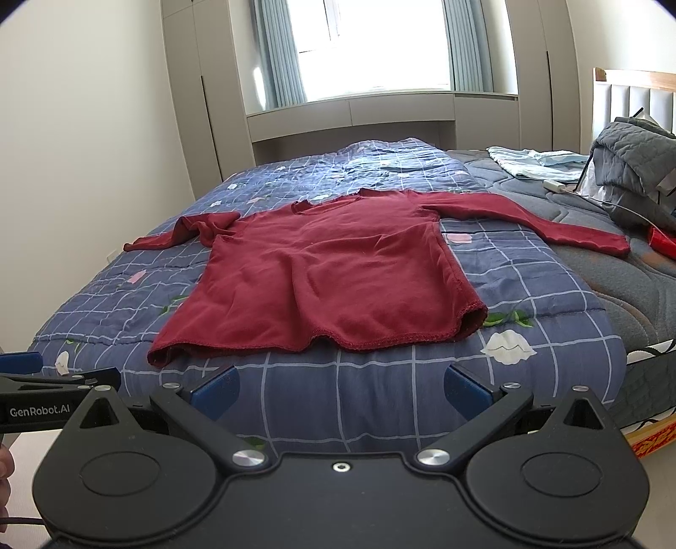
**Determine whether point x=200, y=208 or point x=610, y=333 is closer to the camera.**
point x=610, y=333

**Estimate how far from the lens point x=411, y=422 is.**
24.1 cm

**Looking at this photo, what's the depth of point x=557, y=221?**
56.4 cm

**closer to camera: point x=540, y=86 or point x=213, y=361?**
point x=213, y=361

